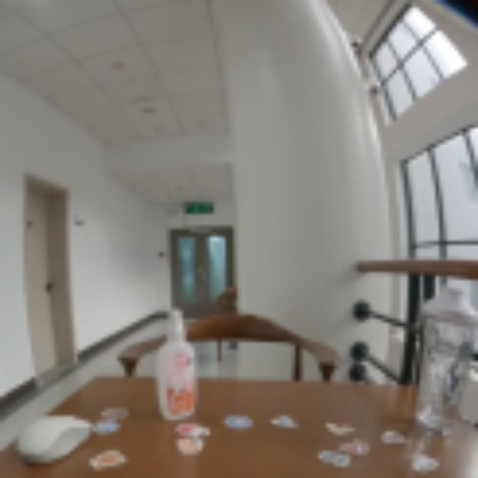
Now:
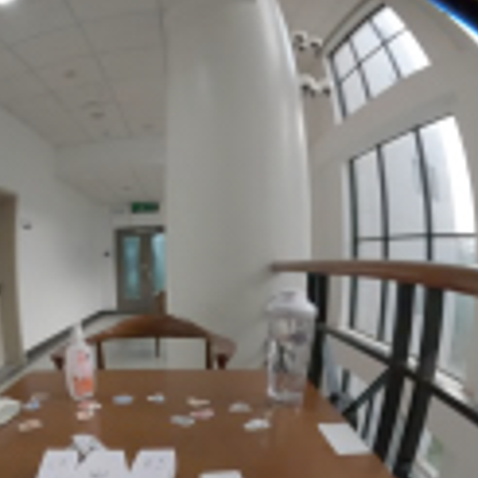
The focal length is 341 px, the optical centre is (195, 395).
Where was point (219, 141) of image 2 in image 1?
[293, 130]
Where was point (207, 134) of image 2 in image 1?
[279, 122]
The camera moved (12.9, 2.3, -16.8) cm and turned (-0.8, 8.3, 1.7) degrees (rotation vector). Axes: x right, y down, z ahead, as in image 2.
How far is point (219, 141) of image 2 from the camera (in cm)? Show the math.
Match in image 1: (293, 130)
Lens distortion: too large to triangulate
Depth ≈ 141.2 cm
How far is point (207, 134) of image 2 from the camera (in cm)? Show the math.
Match in image 1: (279, 122)
Lens distortion: too large to triangulate
Depth ≈ 142.1 cm
